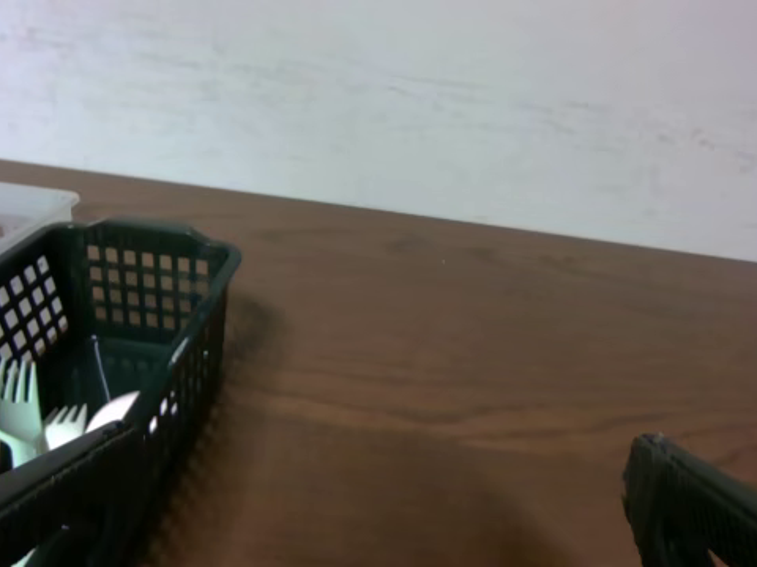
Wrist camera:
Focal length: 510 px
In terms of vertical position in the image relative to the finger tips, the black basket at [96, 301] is further up.
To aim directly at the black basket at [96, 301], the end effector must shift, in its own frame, down.
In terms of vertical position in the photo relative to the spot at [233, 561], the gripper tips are further up.
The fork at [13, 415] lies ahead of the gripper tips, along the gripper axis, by 13.9cm.
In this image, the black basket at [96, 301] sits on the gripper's left.
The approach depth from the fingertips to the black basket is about 23.4cm.
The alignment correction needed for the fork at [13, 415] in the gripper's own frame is 19.3cm left and 10.2cm down.
